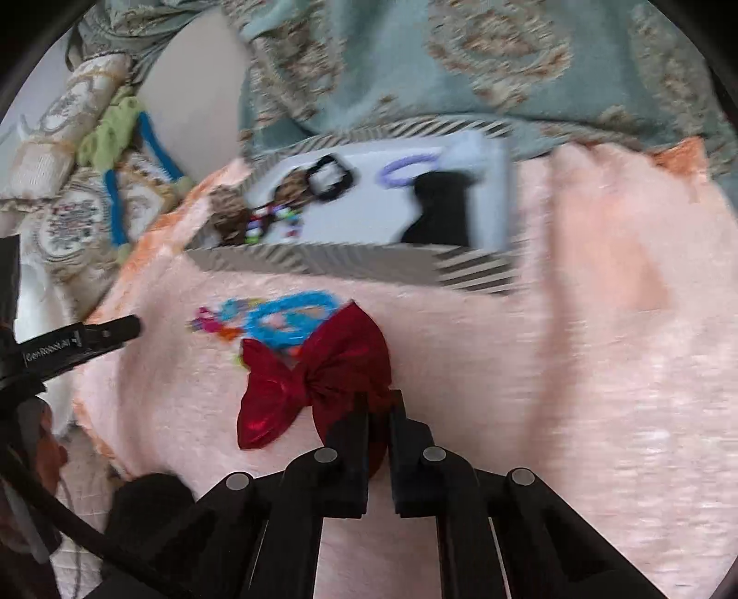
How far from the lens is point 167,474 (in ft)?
0.501

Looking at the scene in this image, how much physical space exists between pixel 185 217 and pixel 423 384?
53.2cm

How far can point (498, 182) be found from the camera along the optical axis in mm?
223

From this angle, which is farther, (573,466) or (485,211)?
(485,211)

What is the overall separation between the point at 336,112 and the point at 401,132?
16.4 cm

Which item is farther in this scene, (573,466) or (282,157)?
(282,157)

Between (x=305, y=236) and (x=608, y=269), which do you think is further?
(x=305, y=236)

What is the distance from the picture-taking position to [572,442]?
9.6cm

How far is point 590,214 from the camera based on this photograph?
15.3 centimetres

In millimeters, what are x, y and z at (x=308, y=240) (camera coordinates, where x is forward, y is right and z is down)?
(252, -59, -81)

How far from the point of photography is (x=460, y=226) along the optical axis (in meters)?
0.161

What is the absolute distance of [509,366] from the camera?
5.35 inches

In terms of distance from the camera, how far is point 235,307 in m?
0.216

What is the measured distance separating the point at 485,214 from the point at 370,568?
0.249m

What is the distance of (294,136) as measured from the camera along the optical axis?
40.8 centimetres

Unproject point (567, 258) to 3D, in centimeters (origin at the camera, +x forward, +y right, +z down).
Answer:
(14.1, 12.1, -4.3)

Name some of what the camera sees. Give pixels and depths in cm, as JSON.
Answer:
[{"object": "dark red bow", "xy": [318, 369], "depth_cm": 14.1}, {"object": "pink cover", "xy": [577, 369], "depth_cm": 10.9}, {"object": "tray", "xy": [369, 263], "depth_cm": 18.1}]

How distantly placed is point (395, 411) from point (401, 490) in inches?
1.48
